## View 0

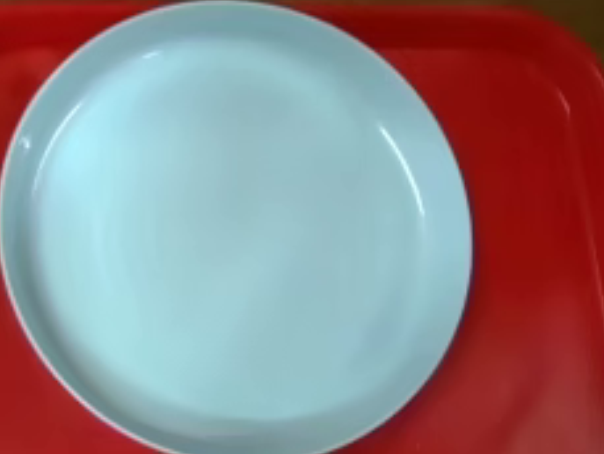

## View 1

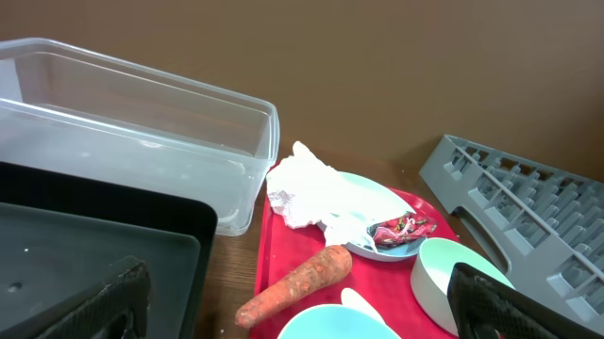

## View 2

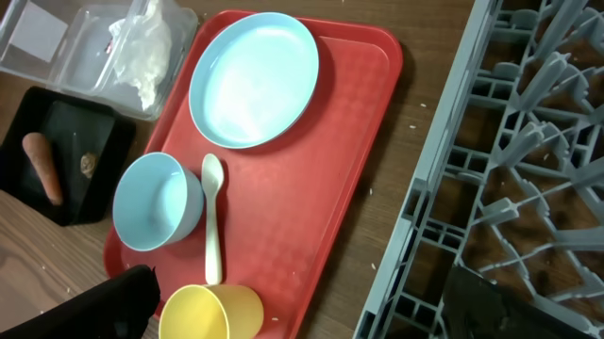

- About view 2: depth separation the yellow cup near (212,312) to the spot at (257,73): 3.3 inches
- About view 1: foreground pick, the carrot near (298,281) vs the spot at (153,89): the carrot near (298,281)
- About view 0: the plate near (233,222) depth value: 13.7 inches
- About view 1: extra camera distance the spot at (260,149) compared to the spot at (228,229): 3.4 inches
